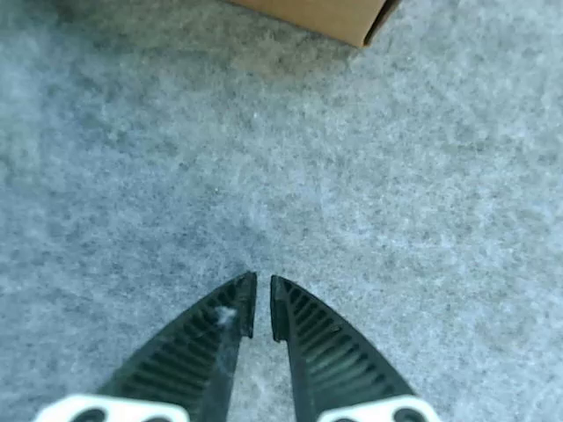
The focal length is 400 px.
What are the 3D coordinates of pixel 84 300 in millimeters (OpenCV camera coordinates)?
(-66, 28, 126)

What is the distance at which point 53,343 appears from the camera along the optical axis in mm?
123

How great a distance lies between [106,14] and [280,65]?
0.06 meters

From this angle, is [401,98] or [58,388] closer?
[58,388]

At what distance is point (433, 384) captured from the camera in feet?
0.45

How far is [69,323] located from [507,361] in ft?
0.48

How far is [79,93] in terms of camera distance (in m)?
0.13

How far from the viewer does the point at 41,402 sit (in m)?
0.12

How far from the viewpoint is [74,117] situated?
0.432 feet

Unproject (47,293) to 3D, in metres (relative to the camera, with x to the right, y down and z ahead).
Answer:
(-0.077, 0.026, 0.125)

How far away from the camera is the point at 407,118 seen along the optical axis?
144mm

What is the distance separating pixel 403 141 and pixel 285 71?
4.9 cm

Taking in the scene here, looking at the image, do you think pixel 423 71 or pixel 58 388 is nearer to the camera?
pixel 58 388

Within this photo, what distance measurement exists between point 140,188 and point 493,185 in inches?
4.90

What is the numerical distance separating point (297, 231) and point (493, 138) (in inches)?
3.17

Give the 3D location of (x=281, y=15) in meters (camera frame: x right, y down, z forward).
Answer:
(-0.004, -0.070, 0.141)

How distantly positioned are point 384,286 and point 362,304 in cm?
1.0

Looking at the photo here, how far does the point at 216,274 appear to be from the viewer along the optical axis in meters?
0.13

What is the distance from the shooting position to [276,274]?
13.2 centimetres

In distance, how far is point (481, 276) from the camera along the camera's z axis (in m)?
0.14
